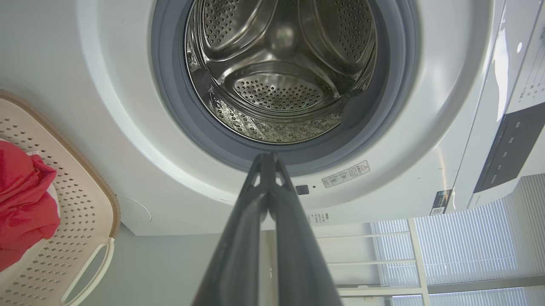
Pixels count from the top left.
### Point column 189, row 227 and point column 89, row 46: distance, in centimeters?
about 39.0 centimeters

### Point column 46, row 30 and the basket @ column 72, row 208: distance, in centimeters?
about 30.8 centimeters

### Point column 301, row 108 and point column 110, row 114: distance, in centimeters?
about 56.1 centimeters

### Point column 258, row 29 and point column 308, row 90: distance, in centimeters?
about 24.1 centimeters

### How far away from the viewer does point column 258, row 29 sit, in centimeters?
about 60.6 centimeters

